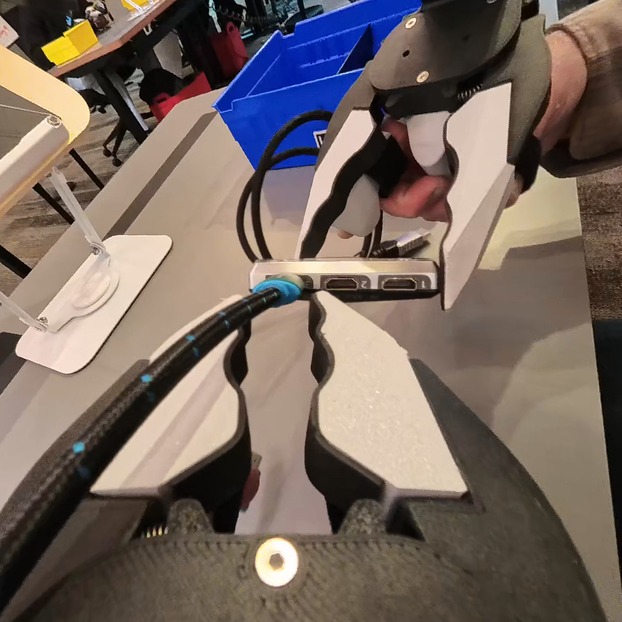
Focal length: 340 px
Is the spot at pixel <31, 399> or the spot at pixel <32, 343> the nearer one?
the spot at pixel <31, 399>
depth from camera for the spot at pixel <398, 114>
approximately 20.3 cm
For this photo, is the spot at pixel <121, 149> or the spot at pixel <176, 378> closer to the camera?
the spot at pixel <176, 378>
